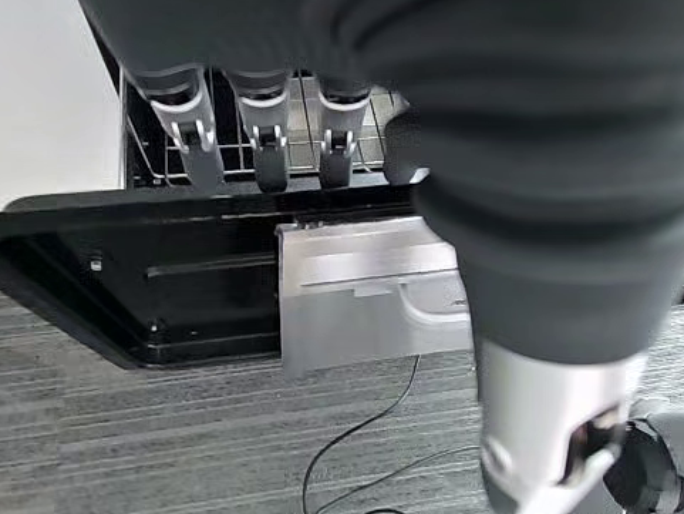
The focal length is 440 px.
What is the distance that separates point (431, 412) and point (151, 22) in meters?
0.76

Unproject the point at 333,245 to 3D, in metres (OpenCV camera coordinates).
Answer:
(-0.005, -0.005, 0.209)

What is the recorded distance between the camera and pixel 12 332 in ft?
2.41

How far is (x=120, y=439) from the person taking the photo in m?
0.68

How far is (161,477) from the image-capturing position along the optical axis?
0.66m

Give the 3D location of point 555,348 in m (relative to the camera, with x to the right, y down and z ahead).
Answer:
(0.031, 0.013, 0.064)

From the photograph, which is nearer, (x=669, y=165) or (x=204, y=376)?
(x=669, y=165)

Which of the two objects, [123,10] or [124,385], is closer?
[123,10]

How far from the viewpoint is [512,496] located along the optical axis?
89 mm

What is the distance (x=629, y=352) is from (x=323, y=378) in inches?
28.33

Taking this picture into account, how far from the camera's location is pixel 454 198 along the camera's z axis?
65 mm

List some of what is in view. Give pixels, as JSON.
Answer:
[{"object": "lowered dishwasher door", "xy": [161, 276]}]

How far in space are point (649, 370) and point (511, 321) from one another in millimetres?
952

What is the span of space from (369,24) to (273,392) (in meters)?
0.73

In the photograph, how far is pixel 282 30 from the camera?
7.2cm

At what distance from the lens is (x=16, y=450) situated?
65.7 centimetres

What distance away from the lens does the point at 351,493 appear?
676 mm
